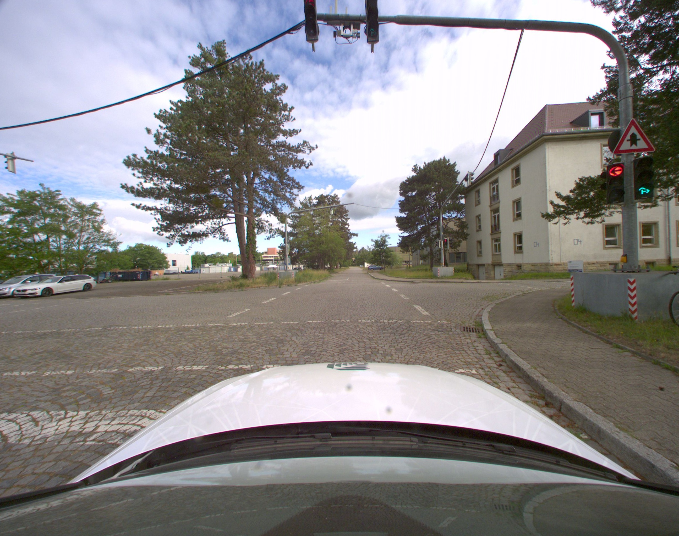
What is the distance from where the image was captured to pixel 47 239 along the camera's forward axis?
86.8ft

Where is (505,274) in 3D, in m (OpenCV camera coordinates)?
(18.54, 0.95, 29.19)

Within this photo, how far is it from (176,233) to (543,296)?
87.3 feet

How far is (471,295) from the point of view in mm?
11066

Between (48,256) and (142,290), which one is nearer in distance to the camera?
(142,290)

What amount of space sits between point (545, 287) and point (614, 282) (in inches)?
361

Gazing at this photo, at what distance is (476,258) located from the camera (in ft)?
119

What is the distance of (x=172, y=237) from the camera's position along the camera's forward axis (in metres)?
23.3

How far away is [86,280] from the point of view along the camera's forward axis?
21.2 m

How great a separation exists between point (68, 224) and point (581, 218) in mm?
44401

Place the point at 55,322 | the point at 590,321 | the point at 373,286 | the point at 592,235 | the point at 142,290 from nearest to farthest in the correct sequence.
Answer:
1. the point at 590,321
2. the point at 55,322
3. the point at 373,286
4. the point at 142,290
5. the point at 592,235

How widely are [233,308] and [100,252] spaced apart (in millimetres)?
32601

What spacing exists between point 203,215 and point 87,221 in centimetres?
1423

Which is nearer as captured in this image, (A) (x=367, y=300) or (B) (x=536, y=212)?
(A) (x=367, y=300)

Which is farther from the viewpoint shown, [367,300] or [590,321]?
[367,300]

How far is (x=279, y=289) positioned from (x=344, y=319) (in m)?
11.8

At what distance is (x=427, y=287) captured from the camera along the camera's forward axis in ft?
48.5

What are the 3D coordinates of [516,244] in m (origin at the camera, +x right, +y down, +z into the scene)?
(18.33, -2.28, 26.99)

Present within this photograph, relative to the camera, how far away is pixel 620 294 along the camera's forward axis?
5.22m

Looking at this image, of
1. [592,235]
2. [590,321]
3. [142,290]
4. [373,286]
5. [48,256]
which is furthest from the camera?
[48,256]

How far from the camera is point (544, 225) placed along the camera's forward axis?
22.9 m

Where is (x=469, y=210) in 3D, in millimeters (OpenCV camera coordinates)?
(18634, -8262, 37897)

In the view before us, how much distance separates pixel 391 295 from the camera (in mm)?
11757
